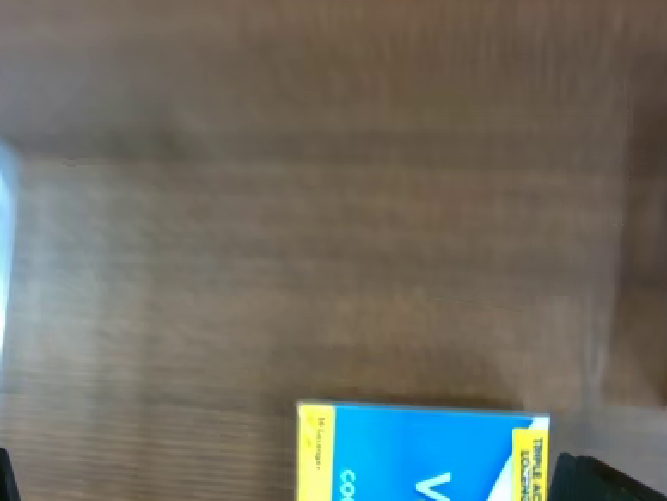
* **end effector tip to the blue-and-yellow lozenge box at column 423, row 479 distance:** 97 mm.
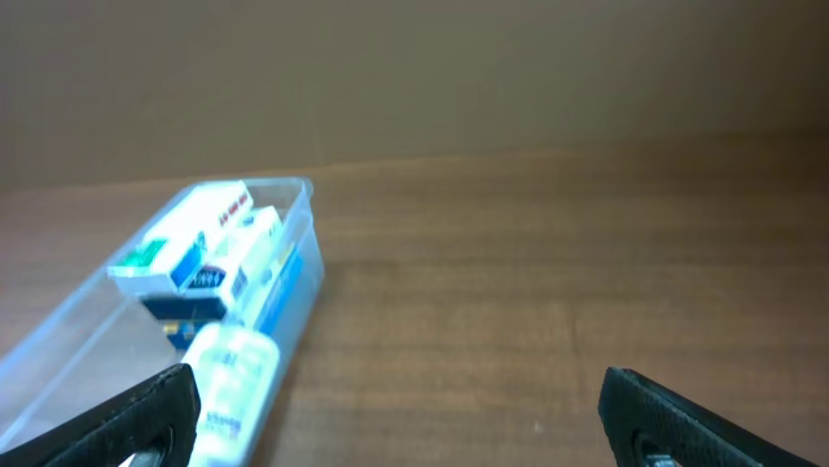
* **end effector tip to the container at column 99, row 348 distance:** 300 mm.
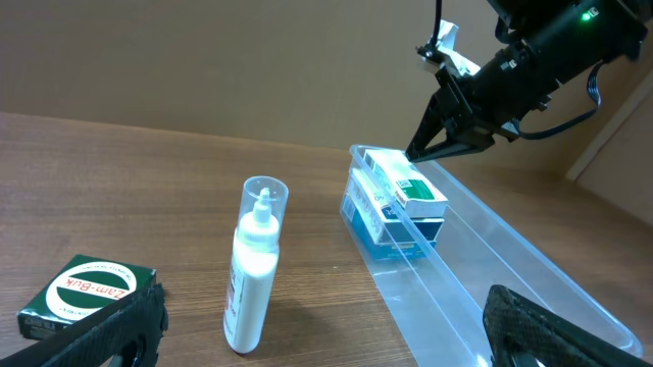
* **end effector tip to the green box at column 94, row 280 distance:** 242 mm.
